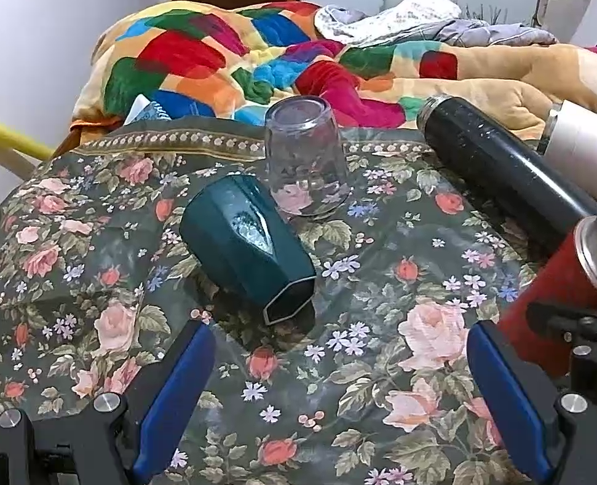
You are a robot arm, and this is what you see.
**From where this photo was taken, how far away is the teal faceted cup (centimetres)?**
22.2 centimeters

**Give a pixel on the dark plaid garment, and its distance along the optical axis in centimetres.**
I can't spot any dark plaid garment.

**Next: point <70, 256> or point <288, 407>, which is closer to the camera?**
point <288, 407>

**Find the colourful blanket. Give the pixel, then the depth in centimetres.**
<279, 58>, 79.3 centimeters

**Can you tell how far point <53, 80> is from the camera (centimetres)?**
125.0 centimeters

